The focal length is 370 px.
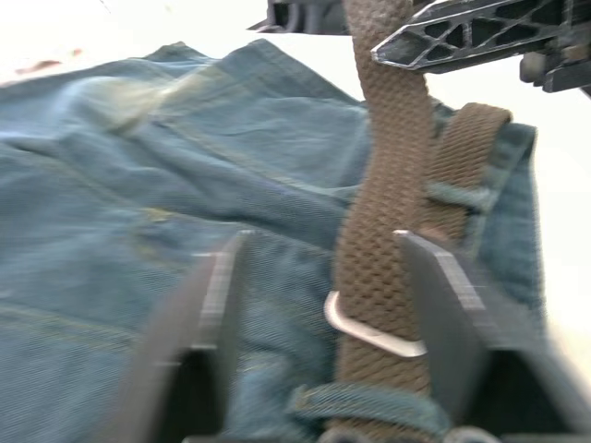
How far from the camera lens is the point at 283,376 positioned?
0.142m

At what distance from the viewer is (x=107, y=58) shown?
471 millimetres

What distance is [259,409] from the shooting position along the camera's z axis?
5.16 inches

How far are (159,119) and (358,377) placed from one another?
25.0cm

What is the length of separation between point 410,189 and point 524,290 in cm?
7.4

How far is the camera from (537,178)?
233 millimetres

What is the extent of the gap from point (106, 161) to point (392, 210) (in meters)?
0.201

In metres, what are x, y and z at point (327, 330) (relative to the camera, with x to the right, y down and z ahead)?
(0.015, 0.049, 0.158)

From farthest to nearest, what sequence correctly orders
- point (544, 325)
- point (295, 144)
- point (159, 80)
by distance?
1. point (159, 80)
2. point (295, 144)
3. point (544, 325)

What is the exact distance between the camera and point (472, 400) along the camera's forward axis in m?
0.062

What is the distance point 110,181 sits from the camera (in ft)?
0.786

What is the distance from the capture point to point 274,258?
0.616ft

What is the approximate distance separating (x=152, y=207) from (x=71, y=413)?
0.120 m

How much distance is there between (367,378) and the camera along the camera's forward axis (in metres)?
0.130

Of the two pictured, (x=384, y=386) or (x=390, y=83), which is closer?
(x=384, y=386)

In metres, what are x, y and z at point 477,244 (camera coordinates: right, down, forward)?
(0.098, 0.013, 0.189)

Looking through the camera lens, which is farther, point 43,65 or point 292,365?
point 43,65

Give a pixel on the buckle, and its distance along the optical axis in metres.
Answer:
(370, 332), 0.138 metres
